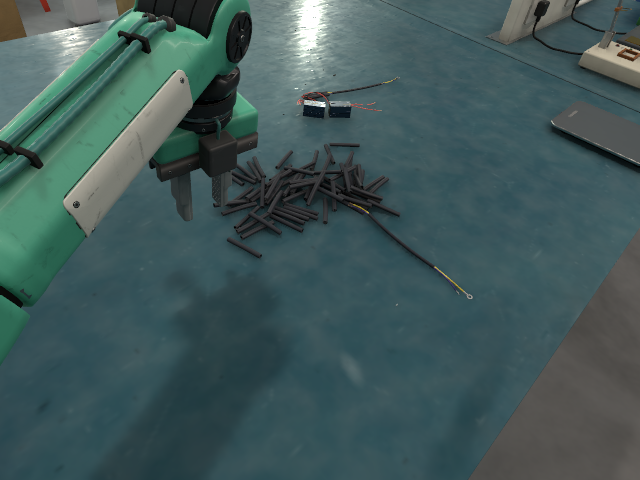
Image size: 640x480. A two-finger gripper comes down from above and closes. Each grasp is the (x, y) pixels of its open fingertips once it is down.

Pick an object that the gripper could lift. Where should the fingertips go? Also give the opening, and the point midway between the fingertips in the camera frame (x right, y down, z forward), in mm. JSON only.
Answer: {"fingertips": [[294, 116], [329, 106]], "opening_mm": 87, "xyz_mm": [-15, -258, 919]}

